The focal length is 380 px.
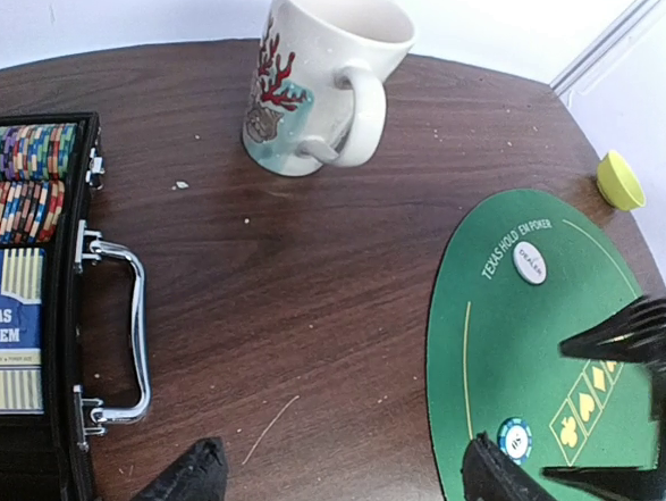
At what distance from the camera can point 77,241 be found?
183 millimetres

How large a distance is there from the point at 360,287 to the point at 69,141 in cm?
22.3

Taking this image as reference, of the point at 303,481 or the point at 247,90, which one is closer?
the point at 303,481

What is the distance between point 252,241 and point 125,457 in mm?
162

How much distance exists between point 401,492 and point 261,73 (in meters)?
0.291

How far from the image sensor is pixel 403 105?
15.74 inches

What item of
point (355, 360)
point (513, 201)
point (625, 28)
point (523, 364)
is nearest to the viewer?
point (355, 360)

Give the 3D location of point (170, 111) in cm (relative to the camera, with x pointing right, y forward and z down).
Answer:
(-13.3, 28.1, -11.4)

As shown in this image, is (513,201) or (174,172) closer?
(174,172)

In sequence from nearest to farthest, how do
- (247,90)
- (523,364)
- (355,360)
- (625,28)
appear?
(355,360) < (523,364) < (247,90) < (625,28)

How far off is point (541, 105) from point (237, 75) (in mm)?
540

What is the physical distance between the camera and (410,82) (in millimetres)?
429

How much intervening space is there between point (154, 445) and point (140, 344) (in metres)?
0.059

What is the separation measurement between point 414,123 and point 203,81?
222 mm

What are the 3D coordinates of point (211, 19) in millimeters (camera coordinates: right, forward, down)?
(-122, 322, -230)

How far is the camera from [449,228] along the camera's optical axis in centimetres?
33.9

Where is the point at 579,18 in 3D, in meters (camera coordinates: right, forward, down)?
(0.436, 0.501, -0.421)

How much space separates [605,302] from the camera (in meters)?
0.399

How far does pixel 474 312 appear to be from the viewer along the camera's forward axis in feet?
1.000

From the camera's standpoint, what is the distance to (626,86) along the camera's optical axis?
22.43 inches

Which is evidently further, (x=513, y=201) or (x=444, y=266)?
(x=513, y=201)

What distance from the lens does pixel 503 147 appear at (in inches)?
17.64

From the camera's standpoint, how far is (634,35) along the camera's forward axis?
51.7 cm
